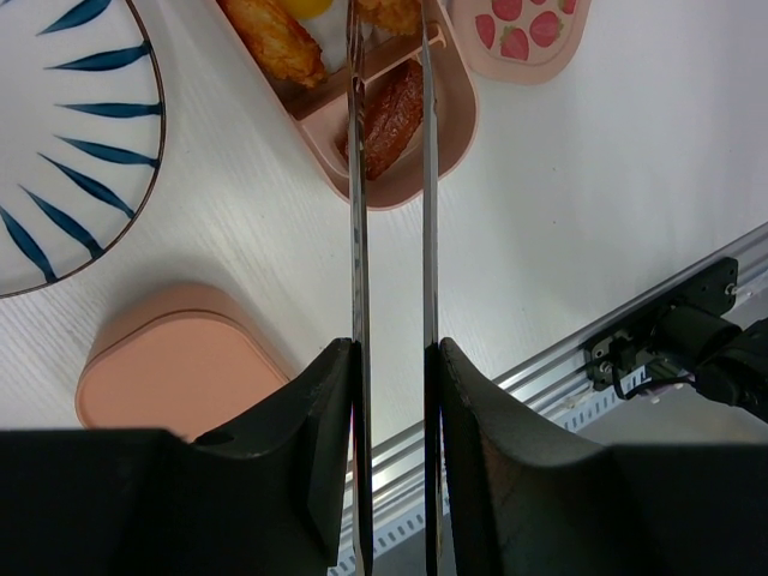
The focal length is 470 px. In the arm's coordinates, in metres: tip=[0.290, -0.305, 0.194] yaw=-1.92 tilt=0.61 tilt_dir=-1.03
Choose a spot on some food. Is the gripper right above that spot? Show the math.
Food: pixel (276, 39)
Where the gripper would land: (285, 217)
Offset right in the image ≈ -0.002 m
Offset up in the image ≈ 0.099 m
Image right, in the arm's axes = (cos(yaw), sin(yaw)) = (cos(-1.92), sin(-1.92)) = (-0.342, -0.940)
Image up, in the arm's axes = (-sin(yaw), cos(yaw)) = (0.940, -0.342)
Move = offset right × image right + offset up × image up = -0.002 × (-0.342, -0.940) + 0.099 × (0.940, -0.342) = (0.094, -0.032) m
Goal = tip + move = (0.290, -0.305) + (0.094, -0.032) = (0.384, -0.337) m
Distance to move = √(0.094² + (-0.032)²) = 0.099 m
Lined up (within 0.02 m)? 0.099 ≥ 0.02, so no
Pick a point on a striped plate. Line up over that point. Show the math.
Striped plate: pixel (81, 102)
Where the gripper would land: (285, 217)
Offset right in the image ≈ -0.097 m
Offset up in the image ≈ 0.072 m
Image right, in the arm's axes = (cos(yaw), sin(yaw)) = (cos(-1.92), sin(-1.92)) = (-0.342, -0.940)
Image up, in the arm's axes = (-sin(yaw), cos(yaw)) = (0.940, -0.342)
Move = offset right × image right + offset up × image up = -0.097 × (-0.342, -0.940) + 0.072 × (0.940, -0.342) = (0.101, 0.067) m
Goal = tip + move = (0.290, -0.305) + (0.101, 0.067) = (0.391, -0.238) m
Distance to move = √(0.101² + 0.067²) = 0.121 m
Lined up to begin with (within 0.02 m)? 0.121 ≥ 0.02, so no
